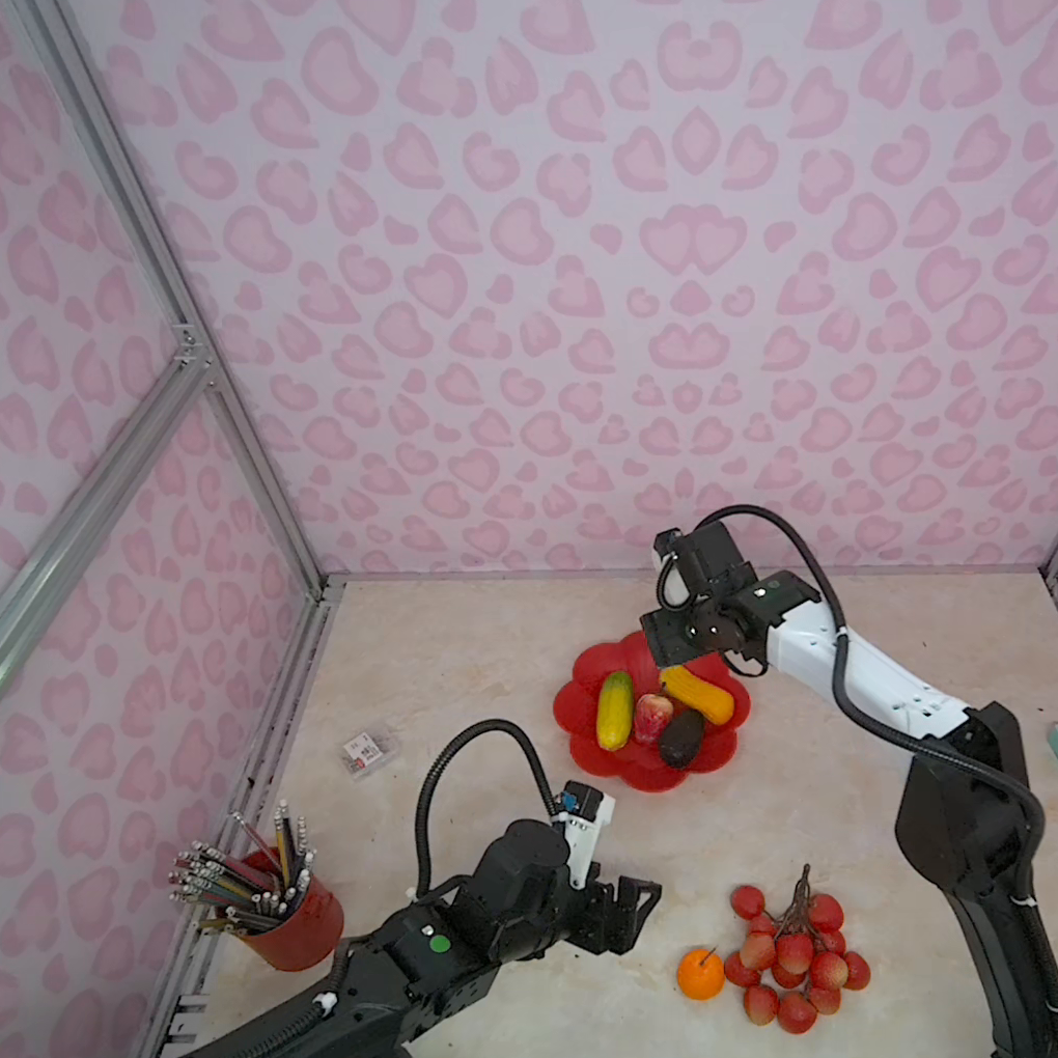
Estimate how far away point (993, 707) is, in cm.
59.8
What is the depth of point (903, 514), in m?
1.19
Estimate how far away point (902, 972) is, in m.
0.85
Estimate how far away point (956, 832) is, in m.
0.59
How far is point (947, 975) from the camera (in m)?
0.84
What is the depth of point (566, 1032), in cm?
80.9
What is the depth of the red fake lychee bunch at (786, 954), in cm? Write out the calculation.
True size ~ 13.2 cm
Endpoints: (730, 980), (842, 929)
Size in pixels = sqrt((842 - 730)**2 + (980 - 929)**2) = 123 px
Focal length ~ 780 px
Depth = focal length * true size / size in pixels = 780 * 13.2 / 123 = 83.7 cm
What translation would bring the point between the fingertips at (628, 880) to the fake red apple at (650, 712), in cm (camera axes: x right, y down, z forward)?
2.6, -15.5, 20.8
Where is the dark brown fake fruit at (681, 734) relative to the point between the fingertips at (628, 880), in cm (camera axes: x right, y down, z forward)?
6.5, -12.8, 18.5
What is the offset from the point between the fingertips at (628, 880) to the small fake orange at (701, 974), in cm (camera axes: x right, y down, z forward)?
7.7, 10.0, 0.3
